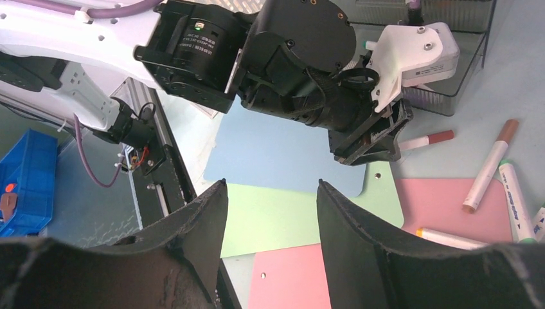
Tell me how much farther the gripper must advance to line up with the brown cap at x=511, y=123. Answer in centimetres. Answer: Something like 14.6 cm.
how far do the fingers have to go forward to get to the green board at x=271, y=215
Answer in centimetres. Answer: Roughly 11.5 cm ahead of the tips.
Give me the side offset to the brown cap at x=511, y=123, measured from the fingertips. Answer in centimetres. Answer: 27.7 cm right, more or less.
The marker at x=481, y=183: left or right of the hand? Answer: right
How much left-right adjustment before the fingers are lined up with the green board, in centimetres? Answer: It comes to 0.3 cm left.
